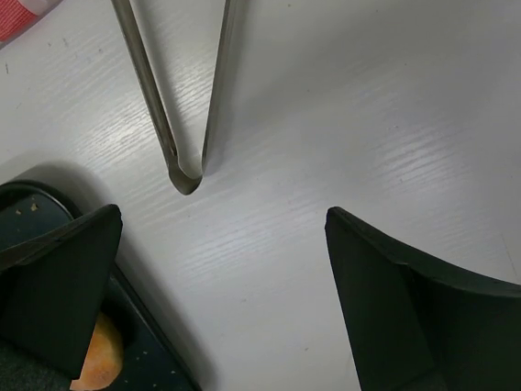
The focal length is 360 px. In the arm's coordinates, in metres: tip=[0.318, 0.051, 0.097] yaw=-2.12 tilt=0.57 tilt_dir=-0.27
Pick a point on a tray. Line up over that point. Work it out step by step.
Tray: at (143, 329)
Going straight down, the gripper lands at: (250, 157)
Gap right in the picture ≈ -0.083 m
Gap up in the picture ≈ -0.147 m
Picture right, in the arm's axes = (cos(yaw), sin(yaw)) = (cos(-2.12), sin(-2.12)) = (-0.522, -0.853)
Picture up, in the arm's axes = (-sin(yaw), cos(yaw)) = (0.853, -0.522)
Move = gap right · picture right + gap up · picture up = -0.083 · (-0.522, -0.853) + (-0.147) · (0.853, -0.522) = (-0.082, 0.148) m
New position = tip + move = (0.318, 0.051) + (-0.082, 0.148) = (0.236, 0.199) m
Length of the move = √((-0.082)² + 0.148²) = 0.169 m
Lined up before moving (within 0.02 m)? 0.169 ≥ 0.02, so no
